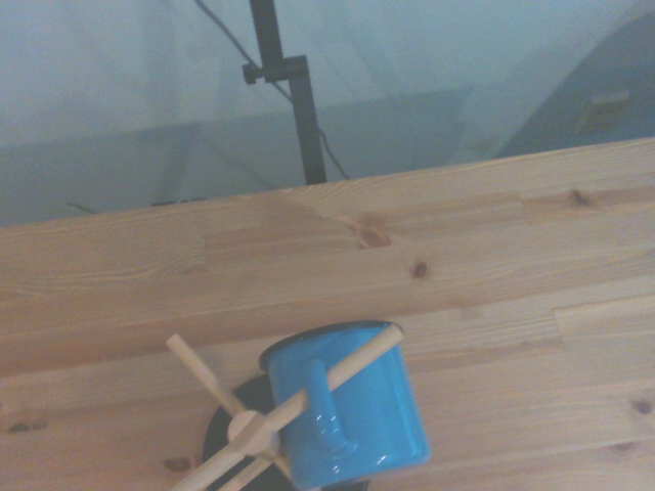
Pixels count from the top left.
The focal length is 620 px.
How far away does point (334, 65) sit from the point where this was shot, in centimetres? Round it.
96

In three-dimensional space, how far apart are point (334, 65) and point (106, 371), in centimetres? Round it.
58

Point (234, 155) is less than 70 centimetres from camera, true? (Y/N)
N

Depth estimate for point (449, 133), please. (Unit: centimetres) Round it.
120

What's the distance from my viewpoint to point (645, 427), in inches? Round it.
23

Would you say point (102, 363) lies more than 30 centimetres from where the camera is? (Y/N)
Y

